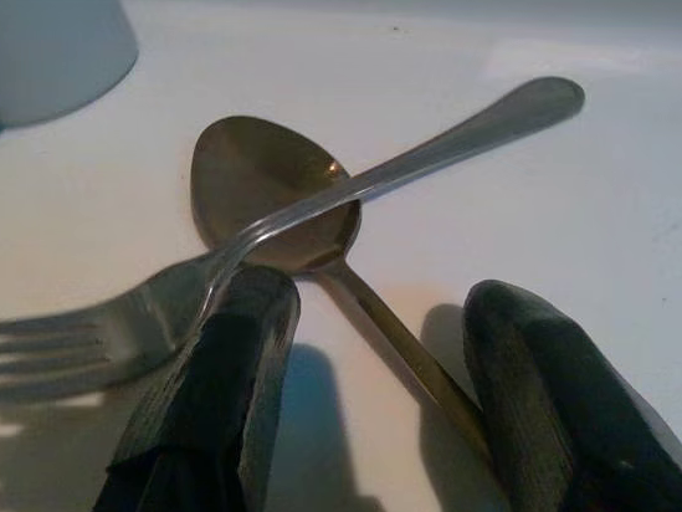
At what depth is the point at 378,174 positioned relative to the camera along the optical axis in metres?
0.14

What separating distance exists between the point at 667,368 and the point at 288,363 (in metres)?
0.08

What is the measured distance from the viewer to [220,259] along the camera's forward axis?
0.433 ft

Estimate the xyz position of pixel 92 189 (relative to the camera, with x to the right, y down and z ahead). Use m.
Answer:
(-0.079, -0.021, 0.158)

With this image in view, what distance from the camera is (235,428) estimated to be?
61 mm

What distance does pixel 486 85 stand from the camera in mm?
161

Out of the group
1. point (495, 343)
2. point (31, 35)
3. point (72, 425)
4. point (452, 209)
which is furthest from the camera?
point (31, 35)

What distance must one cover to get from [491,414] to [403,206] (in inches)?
2.37

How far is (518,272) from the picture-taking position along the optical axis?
11.9 cm

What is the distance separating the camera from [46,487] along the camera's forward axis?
104 mm

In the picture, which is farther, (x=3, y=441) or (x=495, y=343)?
(x=3, y=441)

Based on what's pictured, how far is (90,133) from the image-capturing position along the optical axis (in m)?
0.18

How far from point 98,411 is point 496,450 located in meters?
0.09

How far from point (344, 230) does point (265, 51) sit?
0.10 metres

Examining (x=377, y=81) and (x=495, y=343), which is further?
(x=377, y=81)

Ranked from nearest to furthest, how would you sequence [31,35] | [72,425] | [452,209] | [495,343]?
[495,343], [72,425], [452,209], [31,35]

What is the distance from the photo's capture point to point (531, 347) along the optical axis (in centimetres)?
7.3

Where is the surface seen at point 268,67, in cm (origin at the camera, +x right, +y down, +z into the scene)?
(-2.6, -6.9, 18.4)

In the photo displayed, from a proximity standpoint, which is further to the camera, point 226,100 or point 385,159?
point 226,100

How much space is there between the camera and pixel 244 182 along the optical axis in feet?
0.47

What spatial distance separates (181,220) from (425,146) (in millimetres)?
73

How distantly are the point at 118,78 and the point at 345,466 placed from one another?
17.4 centimetres

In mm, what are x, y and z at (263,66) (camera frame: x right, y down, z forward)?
(-28, -70, 185)
